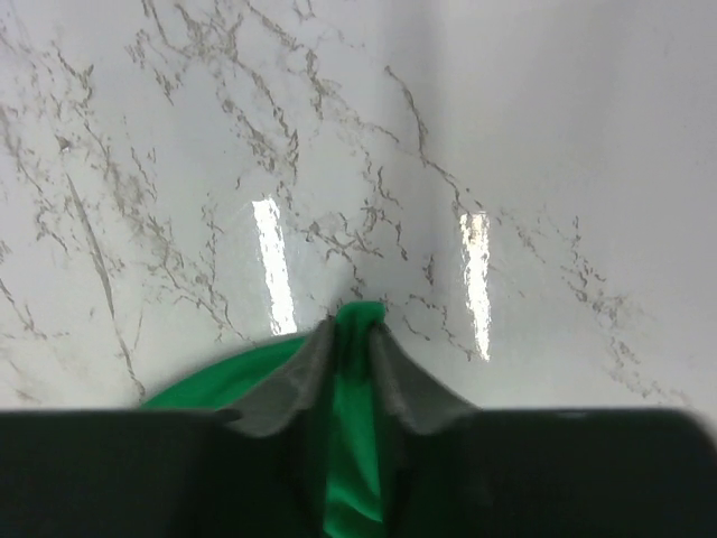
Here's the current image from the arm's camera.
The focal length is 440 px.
(1) What is the distance between the camera and pixel (478, 322)? In inches, please.
Solution: 5.8
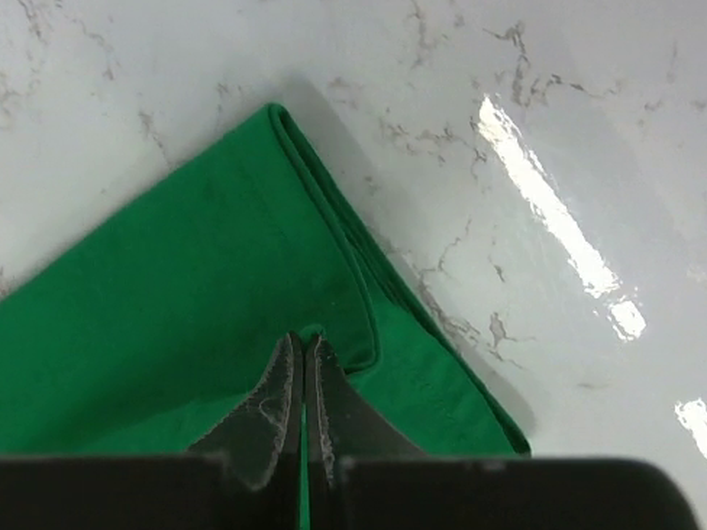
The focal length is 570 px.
(2) What is the distance between the camera and pixel (339, 232)? In inches, please.
Solution: 7.6
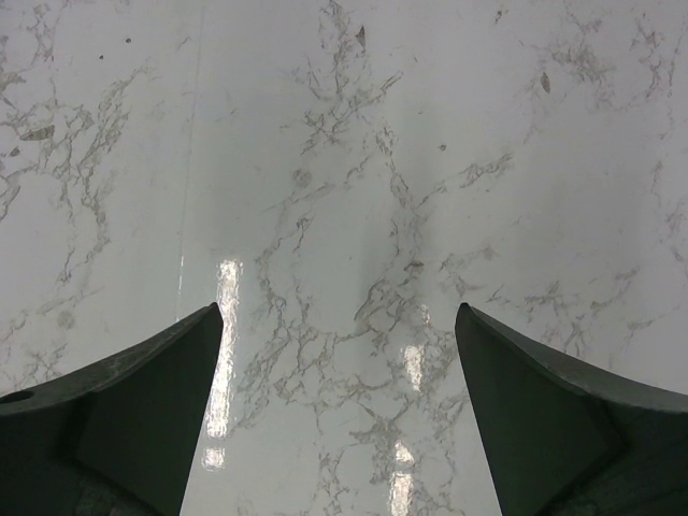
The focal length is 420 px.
(3) What is the distance between the camera and pixel (214, 290)? In inches, please.
Solution: 11.3
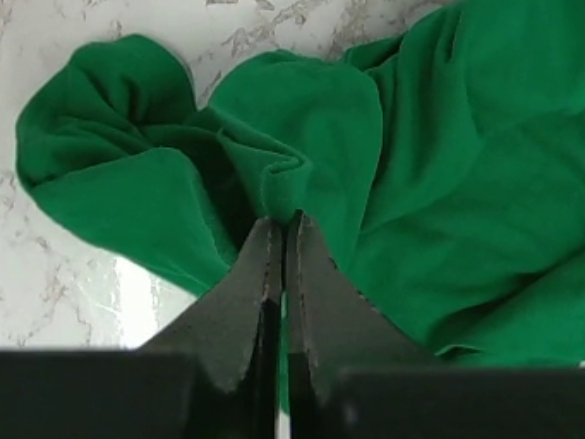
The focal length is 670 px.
(4) What is the distance between the camera and pixel (416, 246)? In inches, please.
Solution: 12.5
